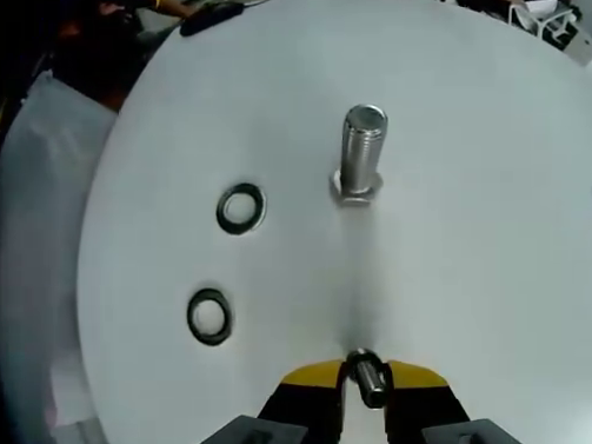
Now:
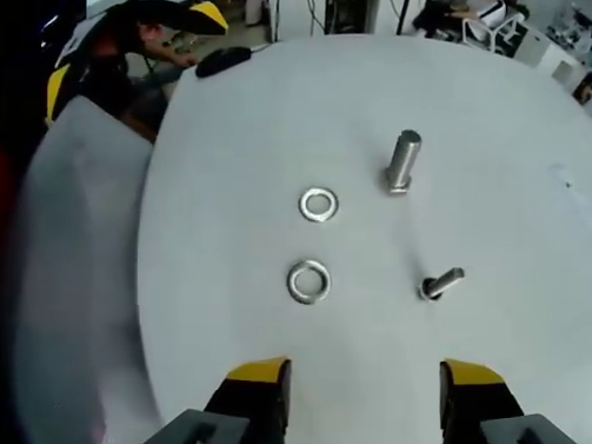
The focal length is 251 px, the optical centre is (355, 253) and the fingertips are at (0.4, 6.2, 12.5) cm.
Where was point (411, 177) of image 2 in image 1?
[381, 179]
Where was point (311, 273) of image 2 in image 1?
[214, 307]
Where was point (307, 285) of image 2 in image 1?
[208, 322]
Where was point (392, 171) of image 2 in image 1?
[346, 171]
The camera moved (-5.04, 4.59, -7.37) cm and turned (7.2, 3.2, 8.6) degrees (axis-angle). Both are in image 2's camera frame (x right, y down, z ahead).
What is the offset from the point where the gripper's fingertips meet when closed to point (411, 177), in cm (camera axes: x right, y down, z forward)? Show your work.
Match in image 1: (381, 179)
Lens distortion: small
With the camera's turn undone = (381, 179) rotated by (-7.2, -3.2, -8.6) degrees = (358, 210)
Disparity in x = 358 - 411 = -53 px
Pixels from centre = 358 - 355 = 3 px
Depth = (focal length * move right - pixels from centre * move ahead) / disparity = (251 * (-5.04) - 3 * (-7.37)) / (-53) = (-1265.04 - (-22.11)) / (-53) = -1242.93 / (-53) = 23.5 cm
Right of the camera ~ 5.6 cm
Down from the camera ~ -7.6 cm
Offset = (right, down, depth) - fingertips = (5.6, -7.6, 23.5) - (0.4, 6.2, 12.5) = (5.2, -13.8, 11.0) cm
If I closed now, would that point be between the fingertips? no
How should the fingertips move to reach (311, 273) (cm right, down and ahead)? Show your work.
Match in image 1: (214, 307)
Lens distortion: too large to triangulate
Estimated depth ~ 19.7 cm
Right of the camera = (x - centre x) * depth / focal length = (311 - 355) * 19.7 / 251 = -3.5 cm
Down from the camera = (y - centre y) * depth / focal length = (273 - 253) * 19.7 / 251 = 1.6 cm
Offset = (right, down, depth) - fingertips = (-3.5, 1.6, 19.7) - (0.4, 6.2, 12.5) = (-3.9, -4.6, 7.2) cm
If I closed now, would that point be between the fingertips? no
